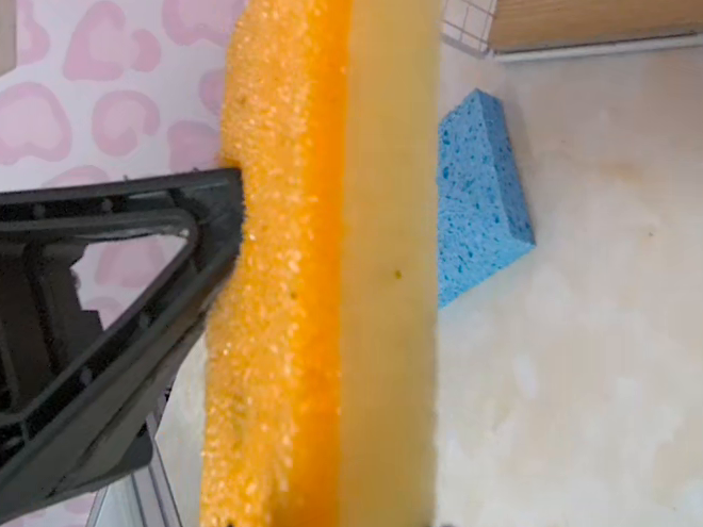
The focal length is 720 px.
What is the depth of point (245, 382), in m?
0.119
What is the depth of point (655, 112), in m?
0.264
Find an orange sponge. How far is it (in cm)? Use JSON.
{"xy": [323, 316], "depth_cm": 9.0}
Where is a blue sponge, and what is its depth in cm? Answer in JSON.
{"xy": [487, 228], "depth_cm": 30.3}
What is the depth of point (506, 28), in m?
0.332
